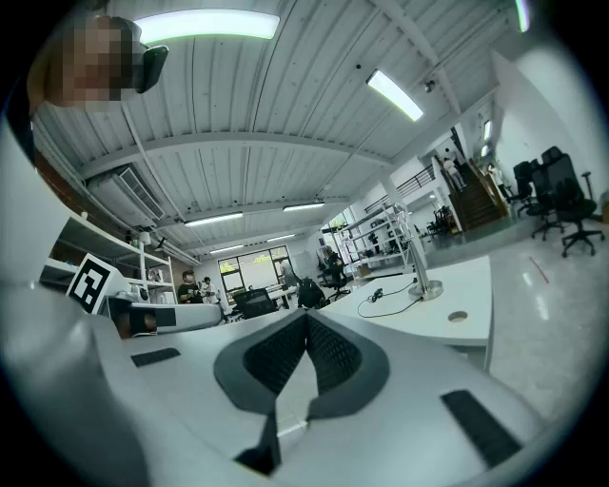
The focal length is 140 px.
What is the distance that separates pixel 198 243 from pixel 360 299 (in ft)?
16.67

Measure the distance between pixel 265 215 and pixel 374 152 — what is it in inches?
127.37

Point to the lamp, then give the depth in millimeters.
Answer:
[418, 263], 495 millimeters

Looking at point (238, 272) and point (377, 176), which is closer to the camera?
point (377, 176)

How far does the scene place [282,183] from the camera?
9.585ft

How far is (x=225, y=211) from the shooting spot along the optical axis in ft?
9.94

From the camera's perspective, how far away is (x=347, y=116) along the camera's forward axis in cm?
170.5

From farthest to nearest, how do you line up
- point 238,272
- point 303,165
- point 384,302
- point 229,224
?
1. point 238,272
2. point 229,224
3. point 303,165
4. point 384,302

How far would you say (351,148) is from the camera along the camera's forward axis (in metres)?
2.38

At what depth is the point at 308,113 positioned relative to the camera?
1.54 meters

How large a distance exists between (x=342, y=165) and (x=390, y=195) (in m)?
1.63

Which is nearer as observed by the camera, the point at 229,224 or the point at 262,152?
the point at 262,152

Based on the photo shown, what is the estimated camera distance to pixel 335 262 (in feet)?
11.19

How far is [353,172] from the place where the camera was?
3306 millimetres

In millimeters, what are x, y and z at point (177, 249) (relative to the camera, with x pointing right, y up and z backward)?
(-3562, -256, -3177)

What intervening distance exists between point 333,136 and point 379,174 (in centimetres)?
211.1

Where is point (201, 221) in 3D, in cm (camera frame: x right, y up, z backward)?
(-209.2, 38.2, -247.0)

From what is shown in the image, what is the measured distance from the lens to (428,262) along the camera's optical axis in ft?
9.74
